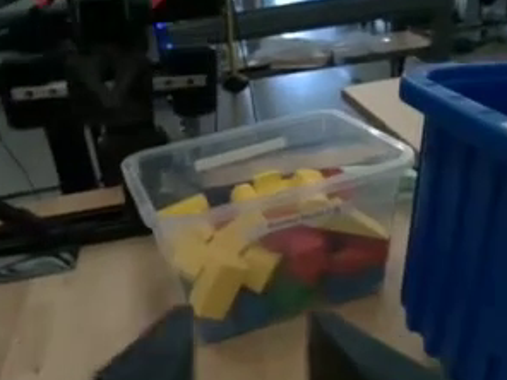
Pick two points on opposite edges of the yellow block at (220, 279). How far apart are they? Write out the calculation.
Physical size ≈ 6.5 cm
Opposite edges: (202, 316), (231, 258)
Apparent size = √((231 - 202)² + (316 - 258)²) = 65 px
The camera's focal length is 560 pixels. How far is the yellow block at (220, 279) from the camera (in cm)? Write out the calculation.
Depth = focal length × physical size / apparent size = 560 × 6.5 / 65 = 56.0 cm
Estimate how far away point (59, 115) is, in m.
0.52
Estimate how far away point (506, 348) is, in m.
0.33
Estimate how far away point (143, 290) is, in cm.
66.4
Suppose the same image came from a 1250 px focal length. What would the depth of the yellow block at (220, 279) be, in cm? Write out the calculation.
Depth = focal length × physical size / apparent size = 1250 × 6.5 / 65 = 125.0 cm
